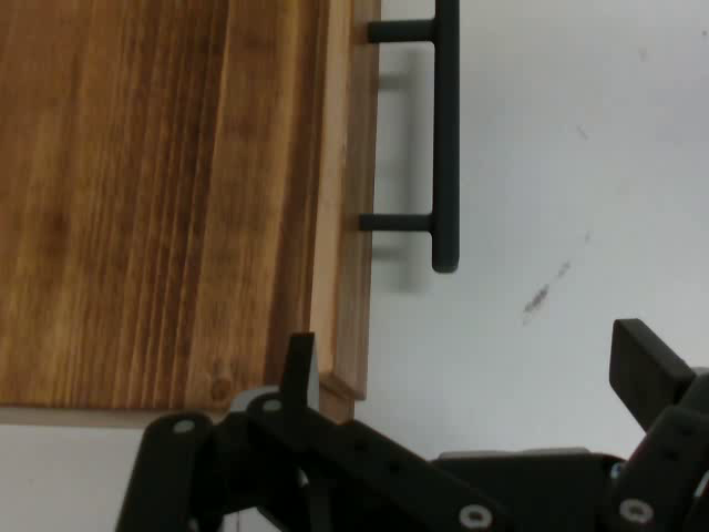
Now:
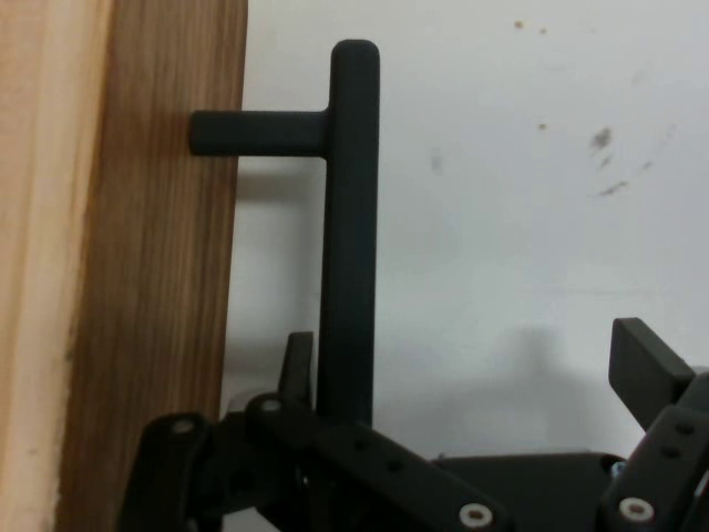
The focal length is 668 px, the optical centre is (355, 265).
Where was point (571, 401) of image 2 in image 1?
out of view
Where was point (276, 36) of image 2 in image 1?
out of view
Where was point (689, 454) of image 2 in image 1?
on the gripper
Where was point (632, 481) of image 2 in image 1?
on the gripper
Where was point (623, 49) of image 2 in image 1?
out of view
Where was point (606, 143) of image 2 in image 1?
out of view
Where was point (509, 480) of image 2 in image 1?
on the gripper
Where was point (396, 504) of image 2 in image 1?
on the gripper
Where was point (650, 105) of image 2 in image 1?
out of view
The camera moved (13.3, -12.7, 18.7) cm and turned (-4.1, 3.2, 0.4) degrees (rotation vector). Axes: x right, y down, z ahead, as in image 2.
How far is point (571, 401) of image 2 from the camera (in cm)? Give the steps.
Same point in image 1: out of view, so can't triangulate
Depth by eye ≈ 22.8 cm
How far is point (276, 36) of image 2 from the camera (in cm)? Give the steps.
Same point in image 1: out of view, so can't triangulate
Depth by eye ≈ 27.1 cm
